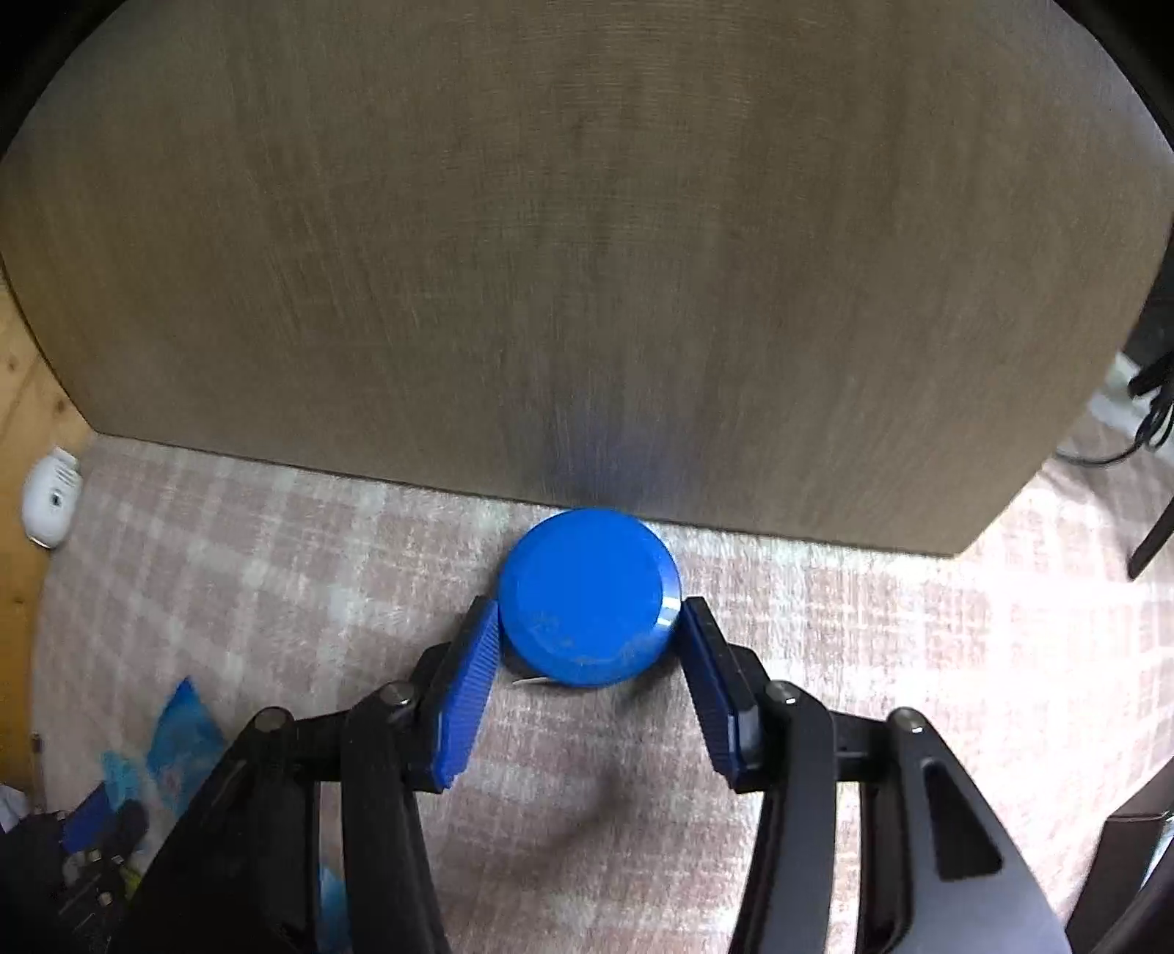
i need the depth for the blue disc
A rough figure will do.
0.11 meters
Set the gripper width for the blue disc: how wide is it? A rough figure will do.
0.05 meters
